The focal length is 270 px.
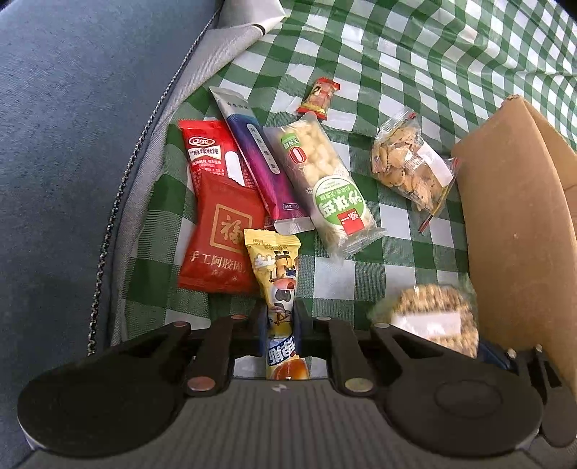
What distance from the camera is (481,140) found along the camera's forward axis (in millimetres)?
224

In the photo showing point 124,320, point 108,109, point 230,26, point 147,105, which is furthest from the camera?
point 230,26

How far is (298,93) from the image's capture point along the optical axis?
0.25 metres

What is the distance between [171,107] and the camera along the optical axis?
0.20 m

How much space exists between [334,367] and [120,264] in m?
0.15

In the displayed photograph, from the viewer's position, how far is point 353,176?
23.7 cm

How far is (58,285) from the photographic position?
96 millimetres

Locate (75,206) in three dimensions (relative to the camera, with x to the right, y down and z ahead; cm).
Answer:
(-10.5, -1.8, 10.7)

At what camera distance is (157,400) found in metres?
0.05

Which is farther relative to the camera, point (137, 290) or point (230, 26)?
point (230, 26)

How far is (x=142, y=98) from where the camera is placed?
0.511 ft

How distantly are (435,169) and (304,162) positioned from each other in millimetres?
119

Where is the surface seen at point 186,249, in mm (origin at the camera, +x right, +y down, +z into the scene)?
(-58, 5, 156)

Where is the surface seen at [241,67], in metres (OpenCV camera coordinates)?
(-0.045, -0.193, 0.249)

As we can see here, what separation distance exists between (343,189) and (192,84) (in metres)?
0.17

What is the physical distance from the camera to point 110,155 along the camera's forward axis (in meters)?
0.13

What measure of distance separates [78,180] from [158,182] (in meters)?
0.06

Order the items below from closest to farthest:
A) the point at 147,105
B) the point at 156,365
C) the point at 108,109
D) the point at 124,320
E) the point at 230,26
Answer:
the point at 156,365 < the point at 108,109 < the point at 124,320 < the point at 147,105 < the point at 230,26

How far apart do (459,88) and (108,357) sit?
1.764ft

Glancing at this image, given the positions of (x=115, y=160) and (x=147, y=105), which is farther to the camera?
(x=147, y=105)

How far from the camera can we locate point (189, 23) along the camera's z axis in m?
0.18

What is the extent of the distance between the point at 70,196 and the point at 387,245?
0.756ft
